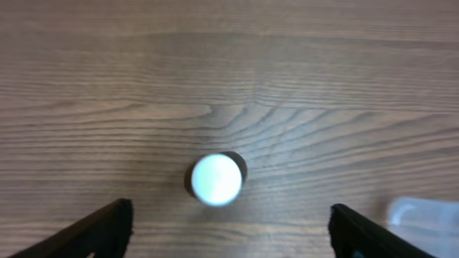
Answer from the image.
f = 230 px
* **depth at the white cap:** 5 inches
